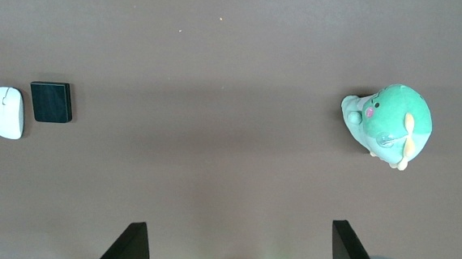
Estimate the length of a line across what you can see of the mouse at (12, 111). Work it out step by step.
Physical size ~ 11.0 cm
Opposite edges: (12, 87), (12, 138)
Size in the image = 138 - 87 = 51 px
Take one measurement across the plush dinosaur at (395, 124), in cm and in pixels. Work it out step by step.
Physical size ~ 11.5 cm
Opposite edges: (367, 96), (421, 150)
Size in the image = sqrt((421 - 367)**2 + (150 - 96)**2) = 76 px
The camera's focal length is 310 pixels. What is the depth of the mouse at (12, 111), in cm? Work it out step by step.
Depth = focal length * physical size / size in the image = 310 * 11.0 / 51 = 66.9 cm
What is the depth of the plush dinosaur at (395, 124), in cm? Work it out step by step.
Depth = focal length * physical size / size in the image = 310 * 11.5 / 76 = 46.9 cm
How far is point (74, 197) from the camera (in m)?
0.713
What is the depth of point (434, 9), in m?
0.584
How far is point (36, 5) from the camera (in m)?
0.613
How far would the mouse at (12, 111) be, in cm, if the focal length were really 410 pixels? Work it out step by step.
Depth = focal length * physical size / size in the image = 410 * 11.0 / 51 = 88.4 cm
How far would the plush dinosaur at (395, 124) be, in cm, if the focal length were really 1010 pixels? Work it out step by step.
Depth = focal length * physical size / size in the image = 1010 * 11.5 / 76 = 152.8 cm
